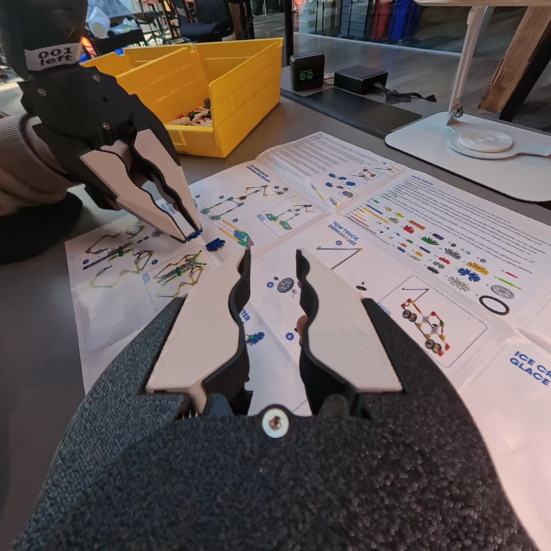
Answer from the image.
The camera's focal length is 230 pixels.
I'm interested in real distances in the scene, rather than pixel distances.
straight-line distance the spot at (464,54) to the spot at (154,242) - 46.0 centimetres
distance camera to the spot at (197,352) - 7.2 centimetres
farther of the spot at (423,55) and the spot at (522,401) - the spot at (423,55)
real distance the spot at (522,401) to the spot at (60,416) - 32.1 centimetres
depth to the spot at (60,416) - 17.2 centimetres
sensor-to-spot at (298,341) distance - 18.8 centimetres
